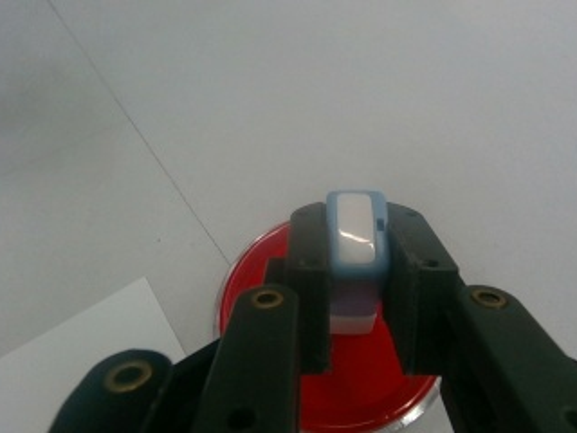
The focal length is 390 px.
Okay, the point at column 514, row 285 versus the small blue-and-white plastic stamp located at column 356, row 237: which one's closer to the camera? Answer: The small blue-and-white plastic stamp located at column 356, row 237
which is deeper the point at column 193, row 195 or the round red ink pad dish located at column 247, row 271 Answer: The point at column 193, row 195
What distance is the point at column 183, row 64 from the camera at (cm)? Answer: Around 24.5 cm
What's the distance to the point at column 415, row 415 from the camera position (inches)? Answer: Around 4.3 in
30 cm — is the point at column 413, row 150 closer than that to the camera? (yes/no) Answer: Yes
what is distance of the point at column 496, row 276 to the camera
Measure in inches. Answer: Around 5.7 in
